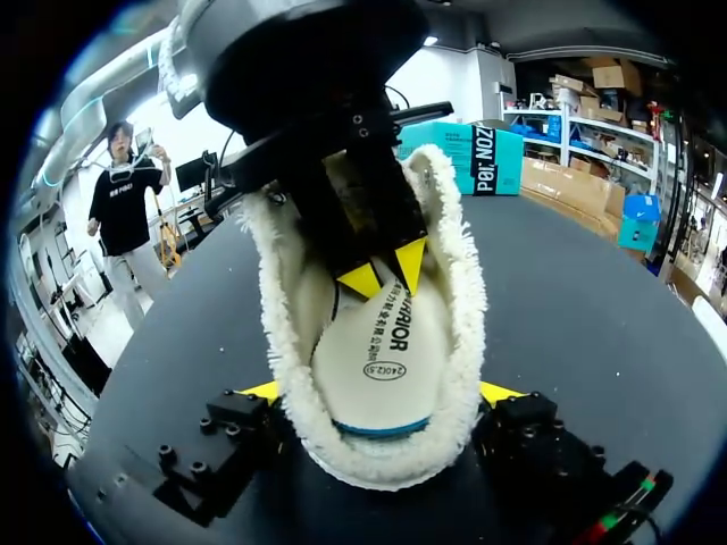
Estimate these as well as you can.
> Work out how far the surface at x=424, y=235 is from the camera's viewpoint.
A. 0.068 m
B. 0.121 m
B
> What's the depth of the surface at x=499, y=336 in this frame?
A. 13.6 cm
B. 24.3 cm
A
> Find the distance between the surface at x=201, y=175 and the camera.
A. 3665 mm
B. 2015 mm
B
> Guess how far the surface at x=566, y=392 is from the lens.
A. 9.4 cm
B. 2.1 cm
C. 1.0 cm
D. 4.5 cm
A
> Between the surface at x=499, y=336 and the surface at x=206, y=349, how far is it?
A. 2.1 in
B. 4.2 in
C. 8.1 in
C
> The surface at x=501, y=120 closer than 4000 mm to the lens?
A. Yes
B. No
A
